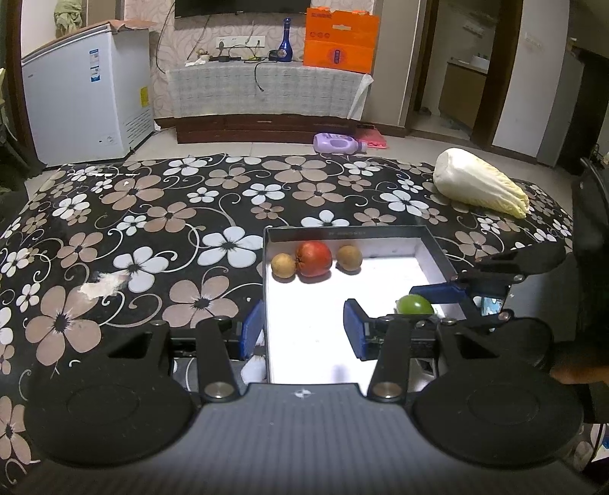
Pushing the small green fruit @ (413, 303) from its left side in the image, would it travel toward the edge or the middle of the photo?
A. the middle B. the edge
B.
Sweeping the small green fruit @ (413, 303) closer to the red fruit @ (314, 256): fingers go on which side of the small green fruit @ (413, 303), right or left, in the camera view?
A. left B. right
B.
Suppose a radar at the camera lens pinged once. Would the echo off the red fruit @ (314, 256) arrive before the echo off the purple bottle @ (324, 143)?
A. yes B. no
A.
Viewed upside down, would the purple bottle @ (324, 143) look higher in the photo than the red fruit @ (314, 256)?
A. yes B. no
B.
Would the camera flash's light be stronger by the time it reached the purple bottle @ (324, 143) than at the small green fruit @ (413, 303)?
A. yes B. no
B.
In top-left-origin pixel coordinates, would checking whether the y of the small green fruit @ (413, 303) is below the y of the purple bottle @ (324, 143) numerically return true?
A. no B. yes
A.
